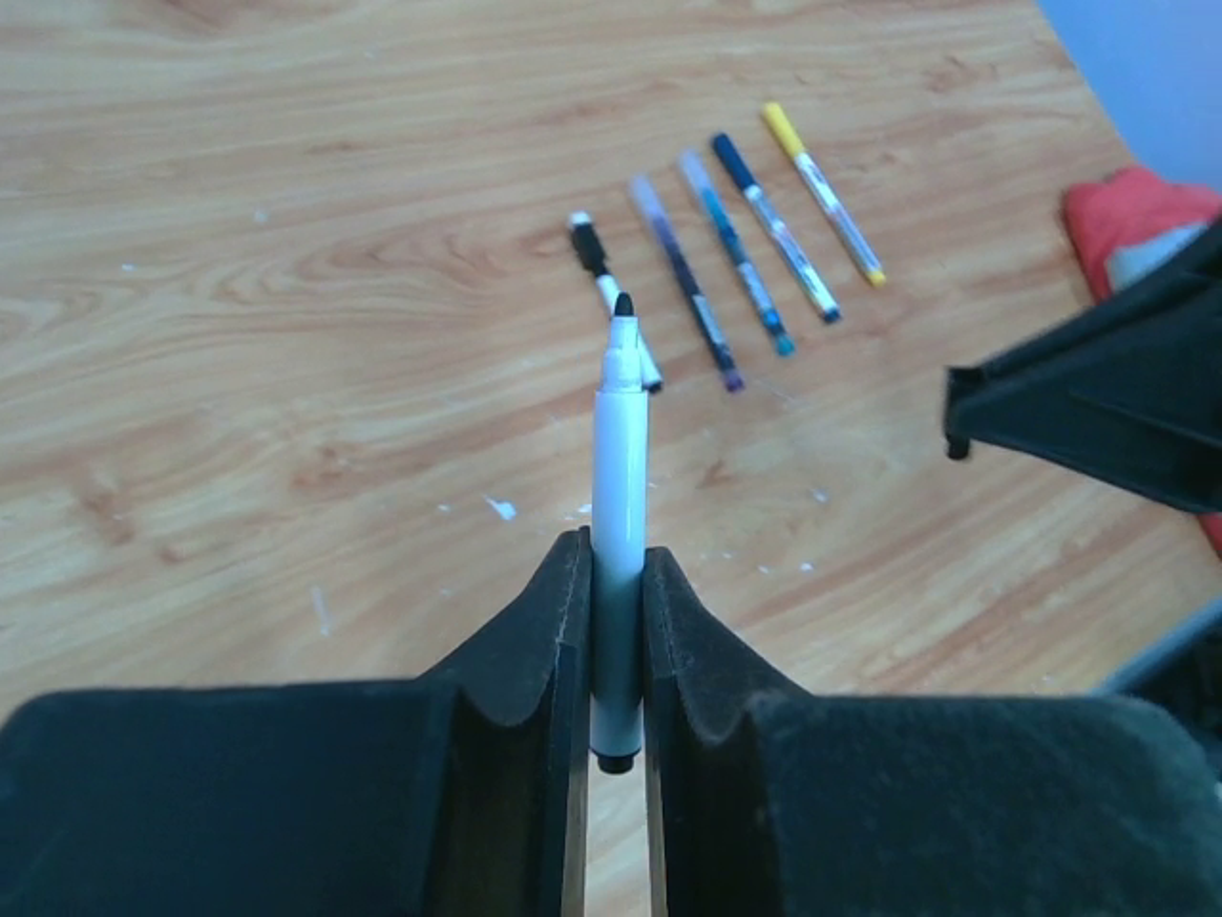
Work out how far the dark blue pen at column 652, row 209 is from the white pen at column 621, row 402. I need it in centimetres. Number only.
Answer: 34.4
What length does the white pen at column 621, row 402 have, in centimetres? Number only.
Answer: 8.2
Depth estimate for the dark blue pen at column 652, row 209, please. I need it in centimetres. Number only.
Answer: 43.6
